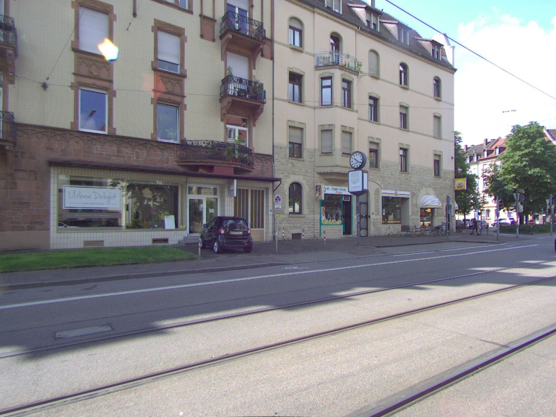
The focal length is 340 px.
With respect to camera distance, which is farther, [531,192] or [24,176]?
[531,192]

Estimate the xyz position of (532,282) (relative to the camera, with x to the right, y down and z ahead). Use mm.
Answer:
(5800, 1621, 7896)

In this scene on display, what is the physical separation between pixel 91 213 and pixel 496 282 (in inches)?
605

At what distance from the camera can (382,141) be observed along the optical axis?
89.7 ft

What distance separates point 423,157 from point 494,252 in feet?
54.0

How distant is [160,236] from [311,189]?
10348 mm

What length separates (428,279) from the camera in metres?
8.30

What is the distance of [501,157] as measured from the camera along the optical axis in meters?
45.6

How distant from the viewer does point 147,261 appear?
36.4 ft

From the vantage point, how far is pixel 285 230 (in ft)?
70.7

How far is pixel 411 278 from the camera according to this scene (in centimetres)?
850

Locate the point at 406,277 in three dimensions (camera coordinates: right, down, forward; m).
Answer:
(3.21, 1.66, 8.59)

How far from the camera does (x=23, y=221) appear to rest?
13.9 metres

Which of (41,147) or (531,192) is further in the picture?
(531,192)

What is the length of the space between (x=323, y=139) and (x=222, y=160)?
803cm

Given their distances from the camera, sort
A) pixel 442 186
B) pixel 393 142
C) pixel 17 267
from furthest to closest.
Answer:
pixel 442 186 > pixel 393 142 > pixel 17 267

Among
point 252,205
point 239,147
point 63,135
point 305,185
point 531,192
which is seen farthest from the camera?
point 531,192

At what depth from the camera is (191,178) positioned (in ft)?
59.3

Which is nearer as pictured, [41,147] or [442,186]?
[41,147]

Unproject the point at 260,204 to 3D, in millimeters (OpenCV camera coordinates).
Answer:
(-1047, -238, 20973)

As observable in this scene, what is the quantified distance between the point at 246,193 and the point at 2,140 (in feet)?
37.5

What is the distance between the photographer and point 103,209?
18783 mm

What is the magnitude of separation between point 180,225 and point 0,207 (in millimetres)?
7433
